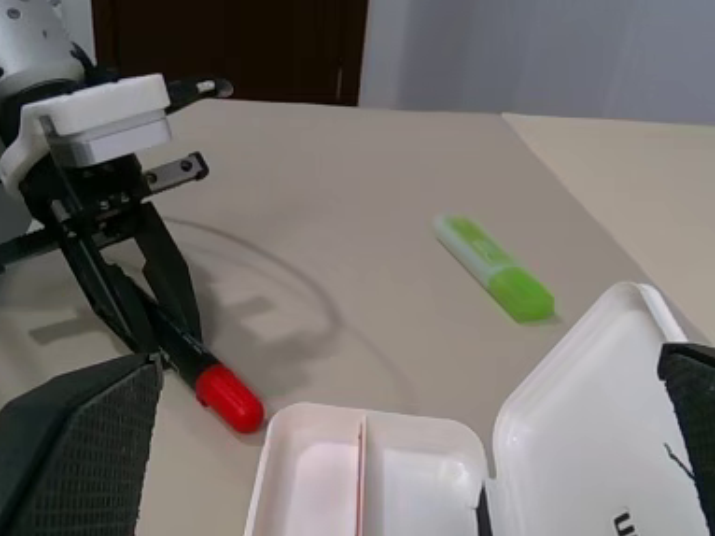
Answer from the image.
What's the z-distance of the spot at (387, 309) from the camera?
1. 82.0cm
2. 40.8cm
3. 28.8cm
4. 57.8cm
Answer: 2. 40.8cm
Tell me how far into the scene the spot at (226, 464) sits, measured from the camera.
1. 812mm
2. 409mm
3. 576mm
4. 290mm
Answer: 4. 290mm
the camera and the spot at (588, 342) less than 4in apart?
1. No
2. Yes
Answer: 1. No
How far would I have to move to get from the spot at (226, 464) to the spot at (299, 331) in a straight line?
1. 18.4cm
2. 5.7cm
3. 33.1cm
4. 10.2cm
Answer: 4. 10.2cm
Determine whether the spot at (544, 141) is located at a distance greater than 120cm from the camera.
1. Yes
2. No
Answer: 2. No
